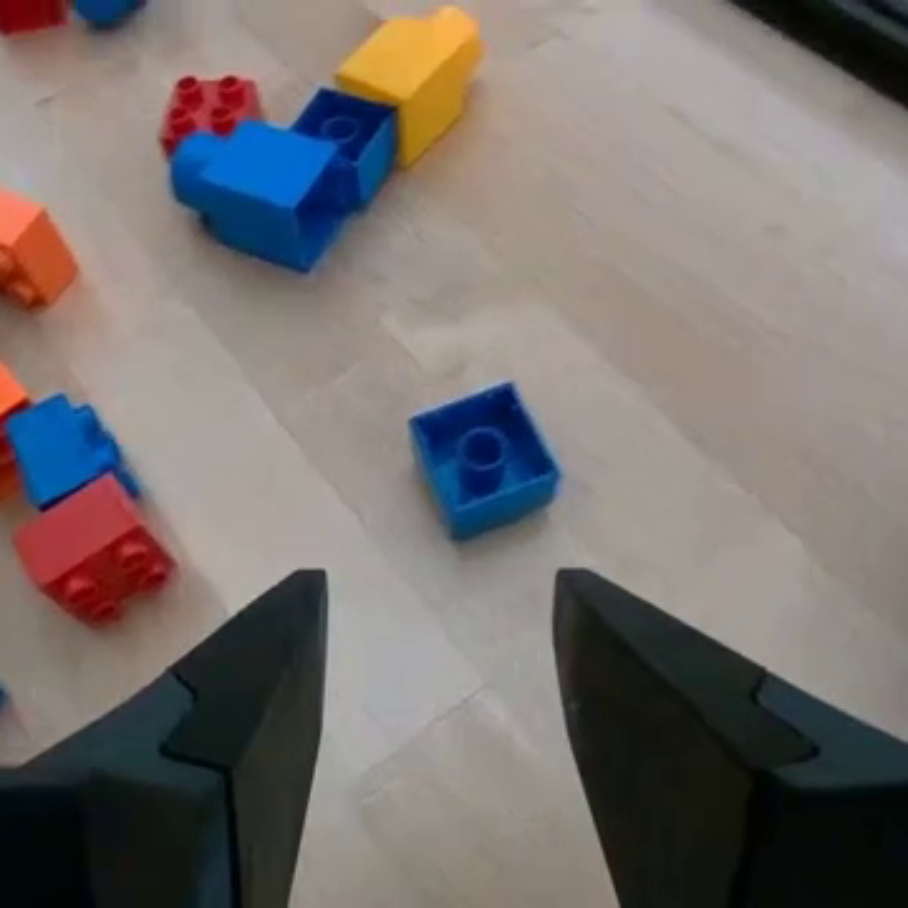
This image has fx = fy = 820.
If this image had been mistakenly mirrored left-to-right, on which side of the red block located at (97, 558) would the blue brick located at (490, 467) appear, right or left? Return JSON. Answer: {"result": "left"}
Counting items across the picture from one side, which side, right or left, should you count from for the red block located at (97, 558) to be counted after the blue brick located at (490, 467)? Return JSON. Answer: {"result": "right"}
